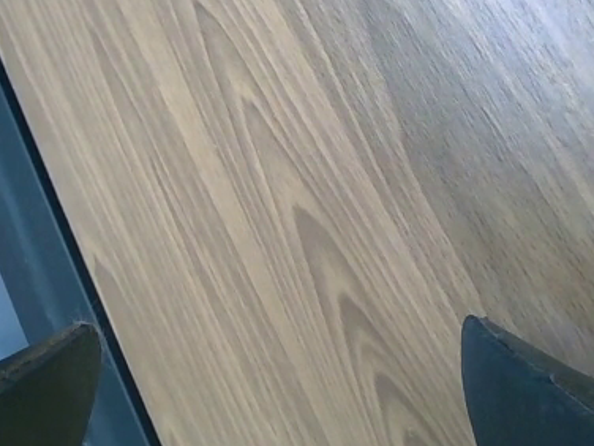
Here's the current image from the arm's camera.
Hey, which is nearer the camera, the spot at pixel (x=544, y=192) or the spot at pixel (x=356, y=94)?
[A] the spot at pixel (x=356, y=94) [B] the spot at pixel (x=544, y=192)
B
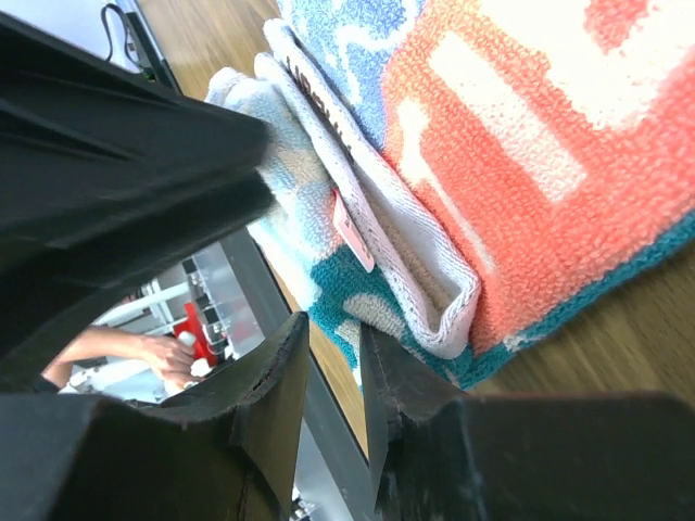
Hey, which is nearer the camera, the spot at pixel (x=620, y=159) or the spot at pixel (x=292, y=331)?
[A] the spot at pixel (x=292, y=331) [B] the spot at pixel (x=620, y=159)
B
